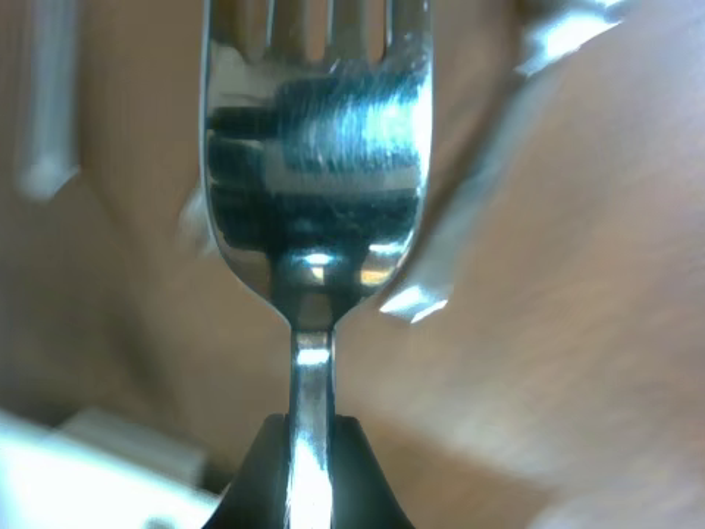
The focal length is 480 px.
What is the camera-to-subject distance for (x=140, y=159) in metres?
0.21

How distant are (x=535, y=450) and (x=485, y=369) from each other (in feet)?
0.18

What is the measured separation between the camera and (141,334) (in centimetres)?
24.8

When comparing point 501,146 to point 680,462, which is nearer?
point 501,146

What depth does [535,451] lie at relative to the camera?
25.2 centimetres

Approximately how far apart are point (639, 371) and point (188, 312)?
21.6 cm

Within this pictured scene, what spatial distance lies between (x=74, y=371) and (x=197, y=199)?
0.14m

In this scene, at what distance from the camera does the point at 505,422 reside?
0.808ft

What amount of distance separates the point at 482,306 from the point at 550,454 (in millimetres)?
94

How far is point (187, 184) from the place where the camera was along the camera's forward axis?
0.21m

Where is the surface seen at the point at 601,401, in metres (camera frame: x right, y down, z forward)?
(0.117, 0.065, 0.236)

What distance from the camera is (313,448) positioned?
82 mm

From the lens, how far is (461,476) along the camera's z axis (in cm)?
26.4

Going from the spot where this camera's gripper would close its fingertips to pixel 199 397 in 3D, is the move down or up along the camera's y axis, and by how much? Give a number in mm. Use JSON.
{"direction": "down", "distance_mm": 40}

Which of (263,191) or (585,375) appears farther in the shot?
(585,375)

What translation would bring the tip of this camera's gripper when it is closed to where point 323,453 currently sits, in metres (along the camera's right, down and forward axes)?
(0.004, -0.002, -0.013)

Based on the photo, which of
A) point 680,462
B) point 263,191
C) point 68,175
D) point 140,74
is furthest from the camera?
point 680,462

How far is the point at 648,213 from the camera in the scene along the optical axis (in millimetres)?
199

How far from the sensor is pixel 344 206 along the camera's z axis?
0.08 m

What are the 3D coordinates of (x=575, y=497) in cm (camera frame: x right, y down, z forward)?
(11.6, 12.3, 26.1)

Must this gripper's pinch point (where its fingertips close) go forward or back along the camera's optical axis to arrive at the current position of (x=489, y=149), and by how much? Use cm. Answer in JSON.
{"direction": "forward", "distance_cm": 9.9}

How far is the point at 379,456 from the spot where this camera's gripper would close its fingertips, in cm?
18.5

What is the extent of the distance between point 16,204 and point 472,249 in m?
0.22

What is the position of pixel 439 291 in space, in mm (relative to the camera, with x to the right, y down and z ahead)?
(39, 12, 220)

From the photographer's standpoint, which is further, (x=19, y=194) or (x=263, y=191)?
(x=19, y=194)

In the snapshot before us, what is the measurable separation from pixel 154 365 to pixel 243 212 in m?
0.21

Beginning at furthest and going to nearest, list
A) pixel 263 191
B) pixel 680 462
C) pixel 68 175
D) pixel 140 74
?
pixel 680 462, pixel 68 175, pixel 140 74, pixel 263 191
